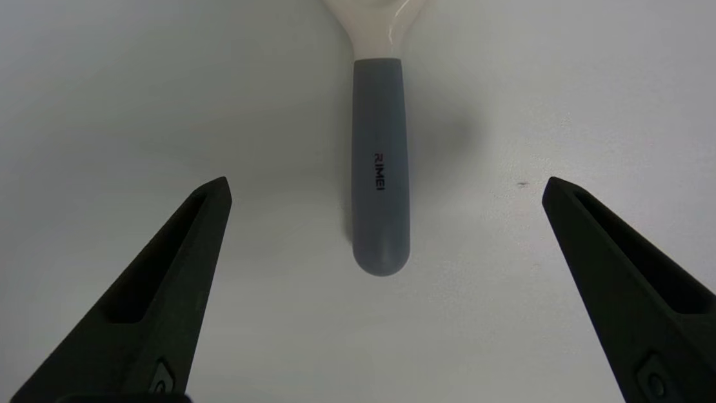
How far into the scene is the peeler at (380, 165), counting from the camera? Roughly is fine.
16 centimeters
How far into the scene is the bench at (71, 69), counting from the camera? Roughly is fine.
18 centimeters
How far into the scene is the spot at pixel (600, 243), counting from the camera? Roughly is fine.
9 centimeters
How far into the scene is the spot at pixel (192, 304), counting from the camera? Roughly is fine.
9 centimeters
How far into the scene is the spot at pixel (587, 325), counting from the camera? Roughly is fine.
19 centimeters
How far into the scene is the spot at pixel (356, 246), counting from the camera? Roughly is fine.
17 centimeters
